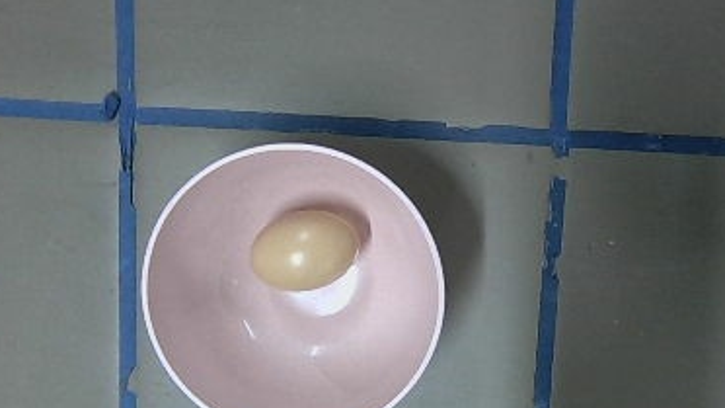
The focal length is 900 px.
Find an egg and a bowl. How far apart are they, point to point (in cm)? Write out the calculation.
Egg: at (301, 250), depth ≈ 46.9 cm
Bowl: at (297, 383), depth ≈ 48.9 cm
Difference in the image plane ≈ 7.1 cm
Depth difference = 48.9 - 46.9 = 2.0 cm
Total distance = sqrt(difference in the image plane^2 + depth difference^2) = sqrt(7.1^2 + 2.0^2) = 7.4 cm
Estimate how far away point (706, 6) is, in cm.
48.3
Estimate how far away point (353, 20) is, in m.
0.485
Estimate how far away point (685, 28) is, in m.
0.485
